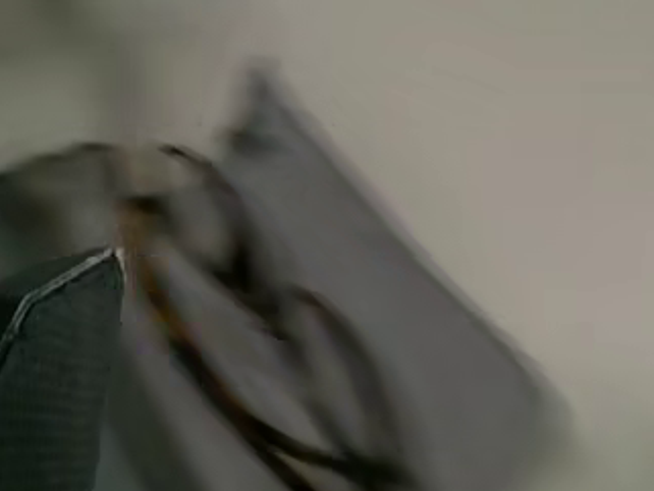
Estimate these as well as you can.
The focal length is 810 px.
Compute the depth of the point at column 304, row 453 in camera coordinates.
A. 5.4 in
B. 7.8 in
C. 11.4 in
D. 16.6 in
B

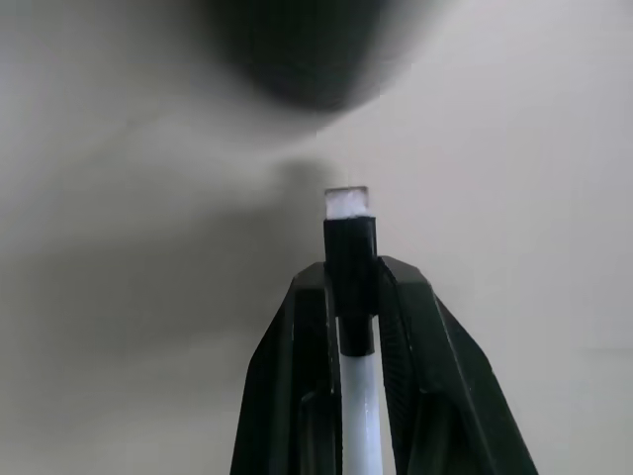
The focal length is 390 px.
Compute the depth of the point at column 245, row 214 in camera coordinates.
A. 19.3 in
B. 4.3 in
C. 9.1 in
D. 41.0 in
B

